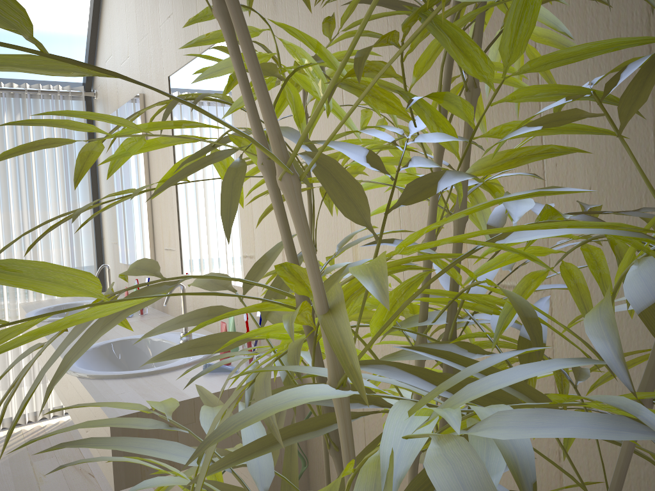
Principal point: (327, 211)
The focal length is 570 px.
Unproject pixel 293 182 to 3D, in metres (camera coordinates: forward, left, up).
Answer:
(0.26, 0.02, 0.01)

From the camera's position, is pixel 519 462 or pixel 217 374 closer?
pixel 519 462

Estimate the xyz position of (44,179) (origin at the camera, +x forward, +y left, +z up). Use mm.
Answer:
(3505, 1752, 200)

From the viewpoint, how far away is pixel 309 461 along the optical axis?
5.34 ft

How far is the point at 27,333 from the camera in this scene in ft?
1.00

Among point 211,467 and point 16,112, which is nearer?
point 211,467

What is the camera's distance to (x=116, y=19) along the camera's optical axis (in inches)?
124

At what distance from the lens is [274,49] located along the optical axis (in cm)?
165

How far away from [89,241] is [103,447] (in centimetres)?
357

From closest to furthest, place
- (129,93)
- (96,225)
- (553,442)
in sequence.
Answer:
(553,442) < (129,93) < (96,225)

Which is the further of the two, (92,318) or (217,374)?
(217,374)

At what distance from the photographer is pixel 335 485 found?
21 cm

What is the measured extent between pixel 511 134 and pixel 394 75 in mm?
84

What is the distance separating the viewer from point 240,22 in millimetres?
252

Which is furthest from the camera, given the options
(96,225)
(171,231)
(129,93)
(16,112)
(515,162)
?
(96,225)

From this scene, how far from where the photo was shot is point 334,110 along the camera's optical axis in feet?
1.49

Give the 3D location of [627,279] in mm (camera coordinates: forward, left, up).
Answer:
(236, -125, -28)

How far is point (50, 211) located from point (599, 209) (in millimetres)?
3644

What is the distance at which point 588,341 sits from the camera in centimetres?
87

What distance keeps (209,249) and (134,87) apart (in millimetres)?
1206

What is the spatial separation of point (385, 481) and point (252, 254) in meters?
1.69

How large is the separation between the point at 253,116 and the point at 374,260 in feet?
0.59

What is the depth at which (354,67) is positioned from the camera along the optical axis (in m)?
0.27
